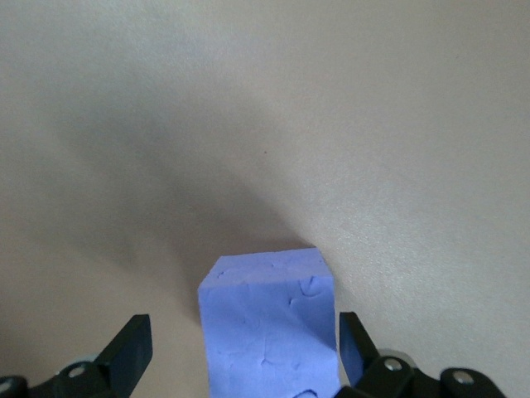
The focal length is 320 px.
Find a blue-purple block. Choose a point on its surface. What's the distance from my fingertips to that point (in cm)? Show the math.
Where the fingertips would meet: at (245, 317), depth ≈ 16.4 cm
Blue-purple block: at (267, 303), depth ≈ 14.3 cm
Ahead = object depth − fingertip depth = 14.3 − 16.4 = -2.1 cm
Right of the fingertips ≈ 1.1 cm
Down from the fingertips ≈ -1.4 cm
Total distance = √(ahead² + right² + down²) = √((-2.1)² + 1.1² + (-1.4)²) = 2.8 cm
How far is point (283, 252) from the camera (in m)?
0.194
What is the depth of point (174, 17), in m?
0.190
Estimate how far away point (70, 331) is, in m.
0.207
